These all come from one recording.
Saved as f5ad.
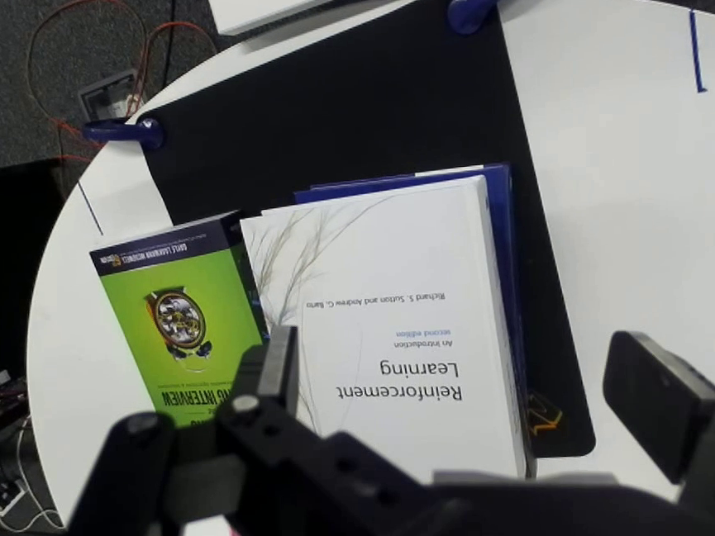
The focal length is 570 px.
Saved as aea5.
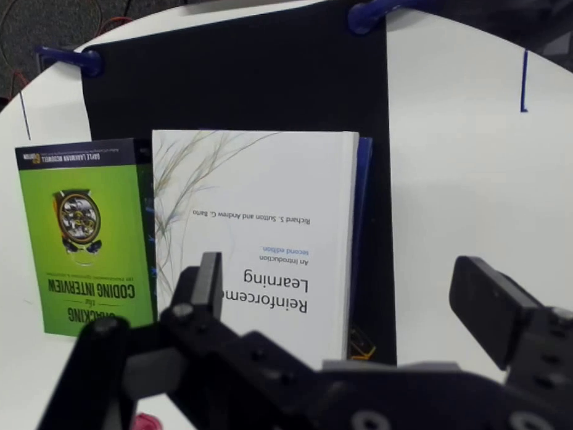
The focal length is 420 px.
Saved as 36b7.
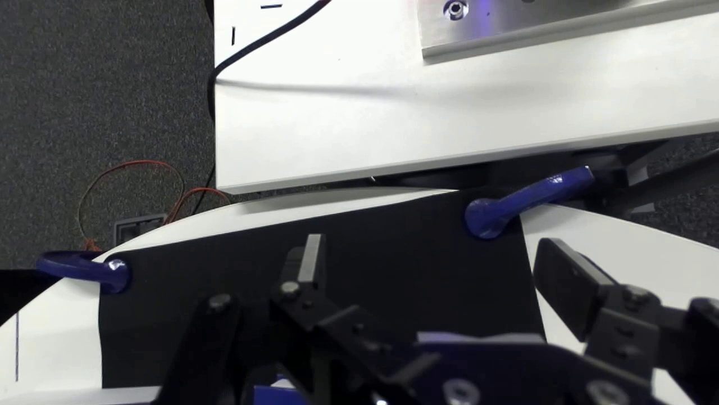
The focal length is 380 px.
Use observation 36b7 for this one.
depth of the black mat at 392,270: 0.29m
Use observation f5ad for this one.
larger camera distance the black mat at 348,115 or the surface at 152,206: the surface at 152,206
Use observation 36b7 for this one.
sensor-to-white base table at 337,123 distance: 0.30m
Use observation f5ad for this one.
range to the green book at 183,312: 0.59m
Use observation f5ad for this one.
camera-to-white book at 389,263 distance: 0.41m
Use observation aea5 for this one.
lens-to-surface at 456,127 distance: 0.44m
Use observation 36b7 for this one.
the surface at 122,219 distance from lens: 1.30m
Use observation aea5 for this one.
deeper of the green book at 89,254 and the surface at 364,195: the green book at 89,254
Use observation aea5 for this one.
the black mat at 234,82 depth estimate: 0.48m
